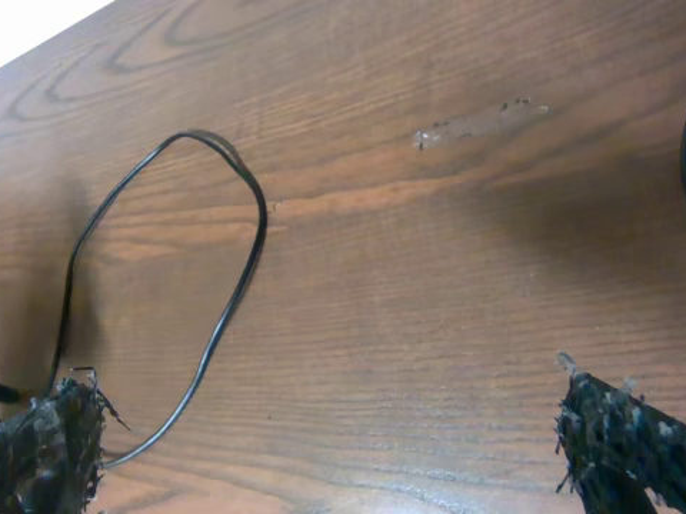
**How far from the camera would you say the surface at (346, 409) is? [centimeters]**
27.9

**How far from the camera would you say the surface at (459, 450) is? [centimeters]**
24.6

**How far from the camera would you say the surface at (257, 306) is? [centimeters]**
32.8

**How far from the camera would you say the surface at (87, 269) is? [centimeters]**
42.6

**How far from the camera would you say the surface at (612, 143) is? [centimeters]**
25.5

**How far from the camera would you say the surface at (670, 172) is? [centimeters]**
24.0

